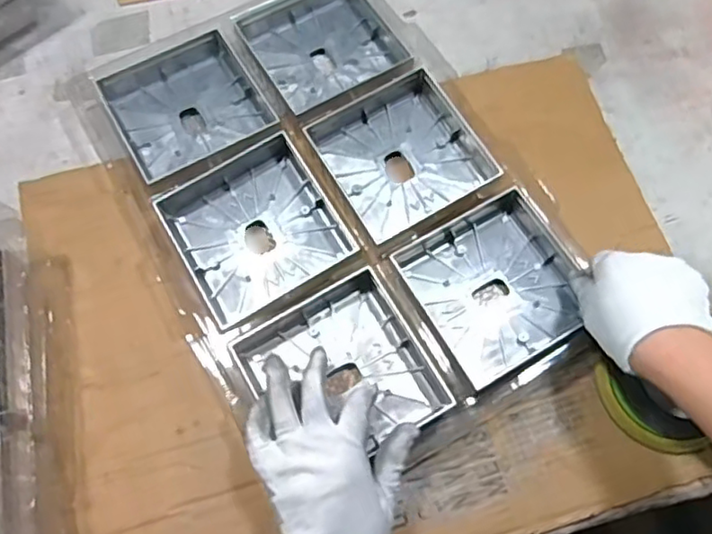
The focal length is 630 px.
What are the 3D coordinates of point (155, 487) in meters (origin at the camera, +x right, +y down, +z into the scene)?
(-0.162, 0.178, 0.505)

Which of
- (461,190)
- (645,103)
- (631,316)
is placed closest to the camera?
(631,316)

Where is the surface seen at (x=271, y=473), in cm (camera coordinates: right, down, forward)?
(-6.0, 14.6, 44.4)

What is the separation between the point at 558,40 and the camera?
69.0 cm

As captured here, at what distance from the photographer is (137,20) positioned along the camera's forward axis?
2.272ft

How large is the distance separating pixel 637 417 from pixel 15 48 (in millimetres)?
716

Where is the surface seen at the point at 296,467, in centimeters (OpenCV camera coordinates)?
(-4.2, 14.1, 44.1)

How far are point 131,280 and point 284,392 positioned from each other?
194 mm

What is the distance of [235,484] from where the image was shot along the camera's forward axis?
50.0cm

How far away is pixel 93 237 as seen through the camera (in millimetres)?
580

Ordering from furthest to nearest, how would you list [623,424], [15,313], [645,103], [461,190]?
1. [645,103]
2. [461,190]
3. [623,424]
4. [15,313]

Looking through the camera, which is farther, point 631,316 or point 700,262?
point 700,262

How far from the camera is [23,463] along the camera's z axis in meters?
0.44

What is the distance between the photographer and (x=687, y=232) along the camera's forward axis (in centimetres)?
60.3

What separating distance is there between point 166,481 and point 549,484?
0.31 meters

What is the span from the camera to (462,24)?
701mm

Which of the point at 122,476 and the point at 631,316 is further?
the point at 122,476

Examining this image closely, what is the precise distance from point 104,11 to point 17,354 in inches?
16.51

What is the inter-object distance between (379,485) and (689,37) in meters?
0.60

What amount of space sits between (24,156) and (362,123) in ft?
1.12

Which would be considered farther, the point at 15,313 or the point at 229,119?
the point at 229,119

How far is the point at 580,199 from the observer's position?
0.62 metres

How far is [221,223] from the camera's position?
575 millimetres
